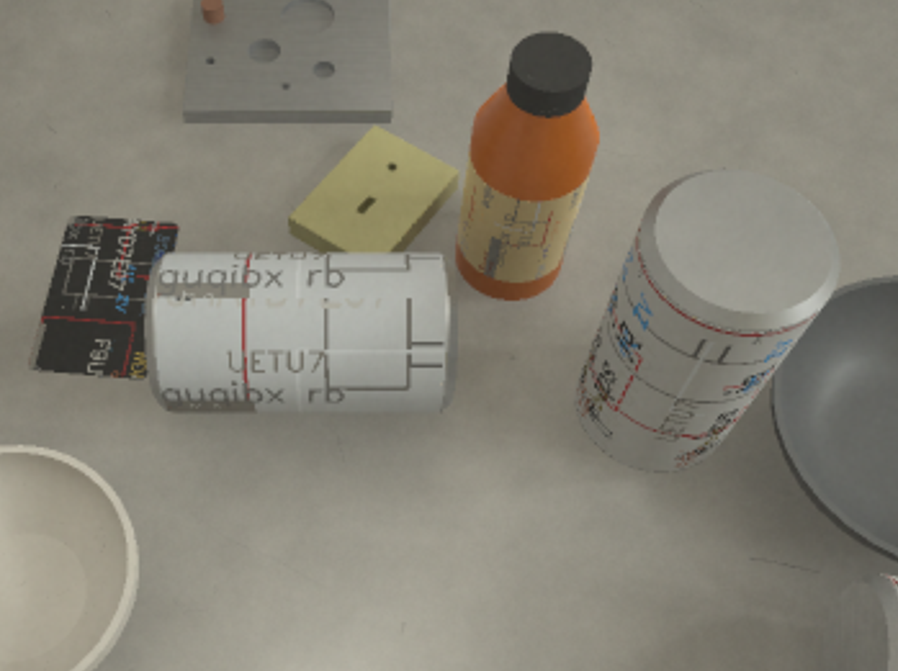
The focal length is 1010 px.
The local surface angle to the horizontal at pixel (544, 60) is 0 degrees.
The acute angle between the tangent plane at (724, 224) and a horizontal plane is 0 degrees.
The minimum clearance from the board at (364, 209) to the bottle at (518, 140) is 16 mm.
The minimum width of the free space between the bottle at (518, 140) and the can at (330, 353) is 21 mm.
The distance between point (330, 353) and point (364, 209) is 120 mm.
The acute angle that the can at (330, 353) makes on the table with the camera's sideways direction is 2 degrees.
